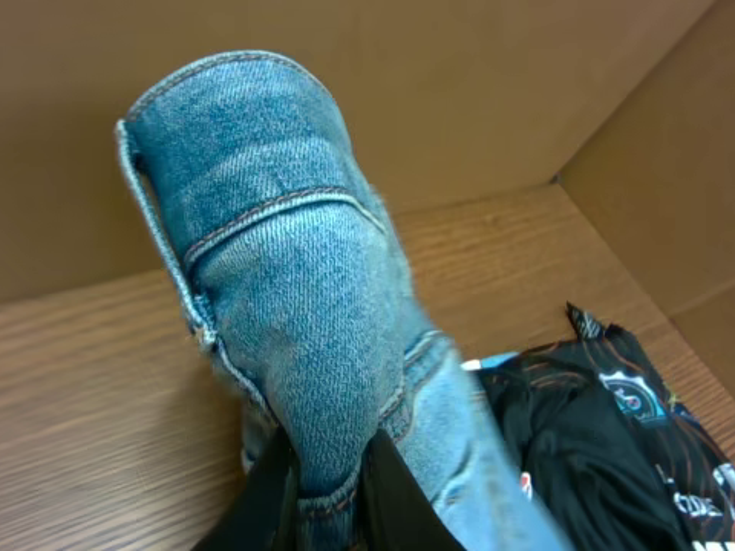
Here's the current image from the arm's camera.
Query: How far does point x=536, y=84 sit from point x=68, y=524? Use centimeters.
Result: about 37.8 cm
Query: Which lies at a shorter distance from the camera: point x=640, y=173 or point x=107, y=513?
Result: point x=107, y=513
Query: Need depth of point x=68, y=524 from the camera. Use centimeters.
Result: about 22.5 cm
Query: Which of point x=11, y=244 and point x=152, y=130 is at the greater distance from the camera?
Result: point x=11, y=244
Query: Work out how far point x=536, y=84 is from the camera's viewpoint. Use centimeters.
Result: about 34.6 cm
